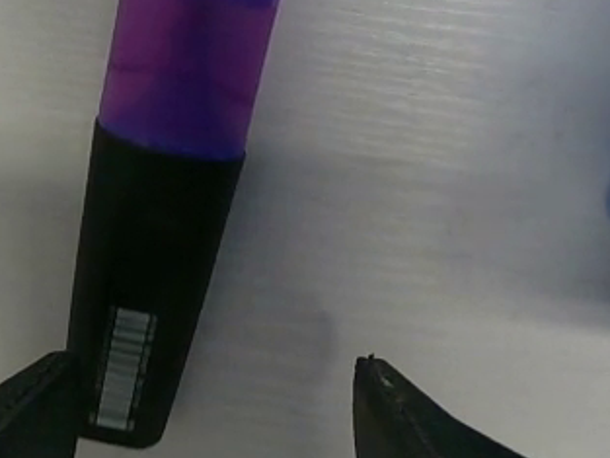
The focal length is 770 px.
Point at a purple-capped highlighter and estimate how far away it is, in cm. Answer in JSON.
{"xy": [197, 10], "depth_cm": 12.4}
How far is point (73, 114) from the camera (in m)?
0.148
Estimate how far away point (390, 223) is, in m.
0.158
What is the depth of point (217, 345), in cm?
17.3
